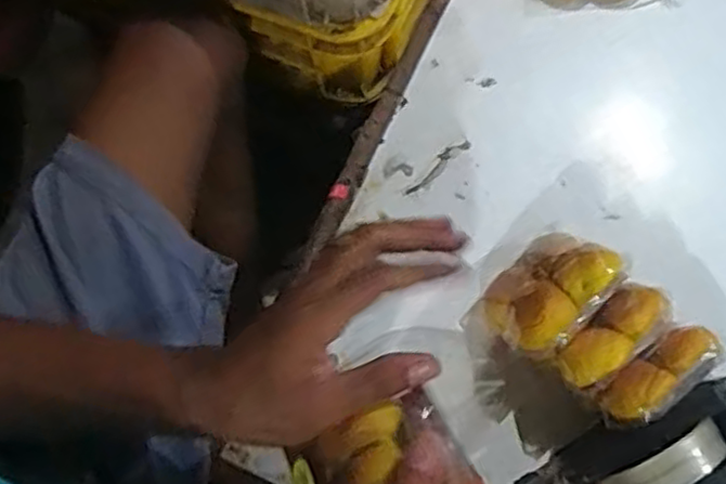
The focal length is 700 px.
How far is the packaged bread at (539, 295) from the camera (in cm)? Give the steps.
Edge pixels: (604, 246), (509, 348)
Physical size ≈ 11.8 cm
Apparent size = sqrt((604 - 509)^2 + (348 - 246)^2) = 139 px
Depth = focal length * physical size / apparent size = 700 * 11.8 / 139 = 59.4 cm
